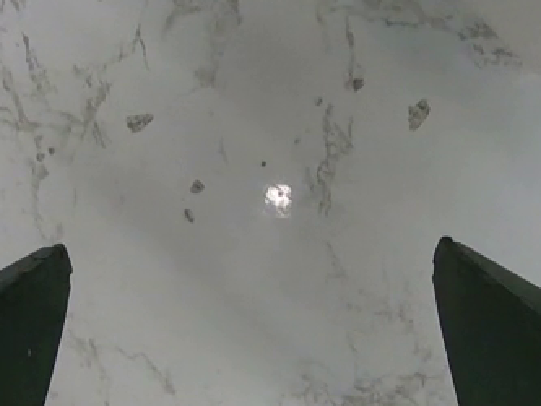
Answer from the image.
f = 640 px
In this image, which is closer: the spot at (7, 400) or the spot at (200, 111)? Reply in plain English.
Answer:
The nearer one is the spot at (7, 400).
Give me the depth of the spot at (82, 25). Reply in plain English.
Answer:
About 24.0cm.
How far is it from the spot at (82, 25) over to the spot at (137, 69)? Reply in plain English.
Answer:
It's about 2.8cm.
